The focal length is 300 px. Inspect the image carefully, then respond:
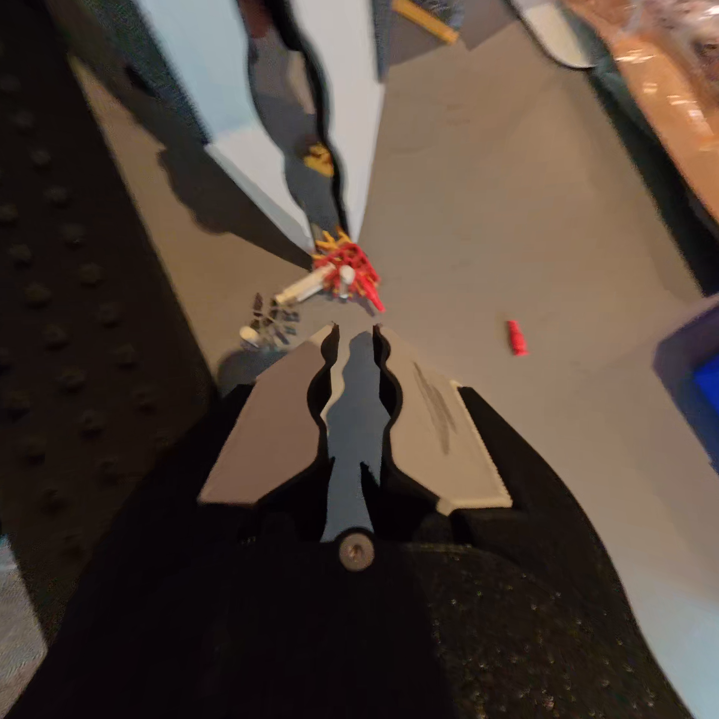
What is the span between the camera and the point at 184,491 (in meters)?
0.07

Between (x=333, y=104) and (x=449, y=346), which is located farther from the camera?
(x=449, y=346)

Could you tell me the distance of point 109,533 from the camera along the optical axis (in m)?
0.13

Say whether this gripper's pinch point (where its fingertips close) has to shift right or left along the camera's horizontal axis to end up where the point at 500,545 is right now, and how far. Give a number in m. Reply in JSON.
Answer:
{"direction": "right", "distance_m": 0.026}

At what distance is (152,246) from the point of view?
16.5 centimetres

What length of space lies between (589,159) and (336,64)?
20.1cm

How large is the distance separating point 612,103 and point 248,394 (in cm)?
31.9

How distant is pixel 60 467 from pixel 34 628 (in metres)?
1.05

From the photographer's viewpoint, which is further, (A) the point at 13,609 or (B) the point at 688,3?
(A) the point at 13,609

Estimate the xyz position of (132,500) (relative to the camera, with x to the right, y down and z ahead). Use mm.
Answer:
(-98, 61, 130)

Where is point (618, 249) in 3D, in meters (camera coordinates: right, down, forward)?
(0.172, -0.073, 0.200)

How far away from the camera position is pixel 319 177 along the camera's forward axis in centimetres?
18.7

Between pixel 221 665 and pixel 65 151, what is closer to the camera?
pixel 221 665

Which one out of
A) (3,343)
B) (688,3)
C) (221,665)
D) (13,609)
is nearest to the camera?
(221,665)

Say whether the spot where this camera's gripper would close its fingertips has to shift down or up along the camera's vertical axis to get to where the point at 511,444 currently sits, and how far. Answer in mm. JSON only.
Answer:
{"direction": "down", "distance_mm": 36}

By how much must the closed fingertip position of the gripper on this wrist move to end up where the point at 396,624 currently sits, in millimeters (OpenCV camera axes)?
(5, 53, -109)

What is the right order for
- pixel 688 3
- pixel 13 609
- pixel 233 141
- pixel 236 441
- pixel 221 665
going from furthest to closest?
1. pixel 13 609
2. pixel 688 3
3. pixel 233 141
4. pixel 236 441
5. pixel 221 665

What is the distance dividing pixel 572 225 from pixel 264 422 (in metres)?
0.23

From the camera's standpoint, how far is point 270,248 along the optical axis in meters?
0.18

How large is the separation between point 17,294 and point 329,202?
0.16m

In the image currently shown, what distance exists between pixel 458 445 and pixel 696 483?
211mm

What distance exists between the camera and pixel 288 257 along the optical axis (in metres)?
0.18

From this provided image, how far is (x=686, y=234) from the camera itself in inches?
8.18

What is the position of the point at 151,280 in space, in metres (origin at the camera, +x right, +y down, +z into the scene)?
(-0.105, -0.040, 0.153)

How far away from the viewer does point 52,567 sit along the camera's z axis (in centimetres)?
12.4

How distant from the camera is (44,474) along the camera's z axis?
0.13 m

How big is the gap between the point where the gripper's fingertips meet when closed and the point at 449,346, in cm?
5.9
